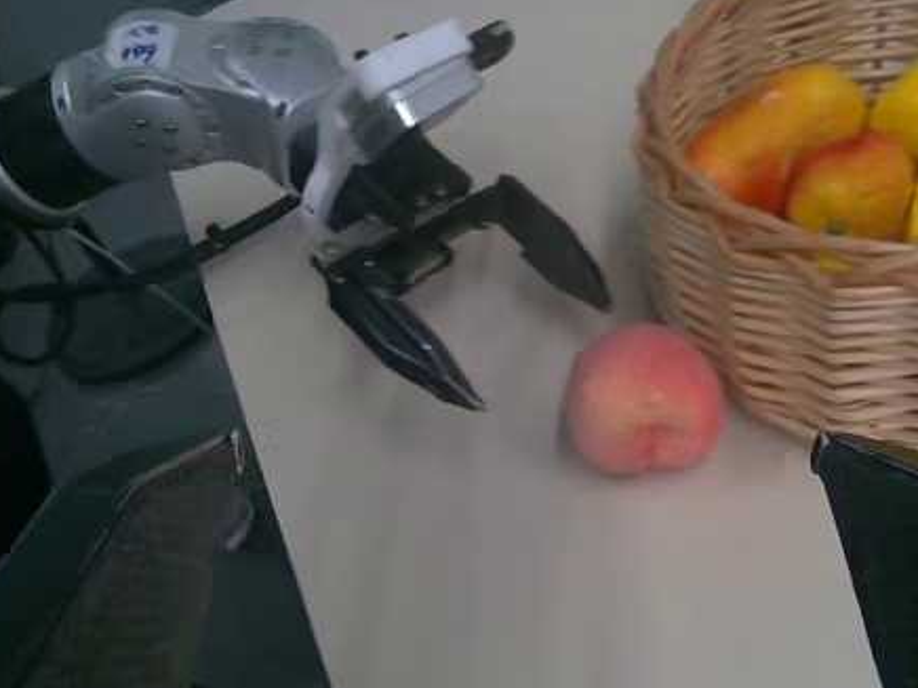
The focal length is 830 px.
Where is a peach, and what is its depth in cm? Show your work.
Location: (647, 398)
Edges: (564, 407), (723, 389)
Size in pixels = √((723 - 564)² + (407 - 389)²) = 160 px
Physical size ≈ 5.8 cm
Depth = focal length · physical size / size in pixels = 830 · 5.8 / 160 = 30.1 cm
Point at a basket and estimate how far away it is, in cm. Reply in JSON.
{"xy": [904, 344], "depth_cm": 26.2}
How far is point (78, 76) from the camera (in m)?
0.35
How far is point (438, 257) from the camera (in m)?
0.36
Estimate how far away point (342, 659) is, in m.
0.31
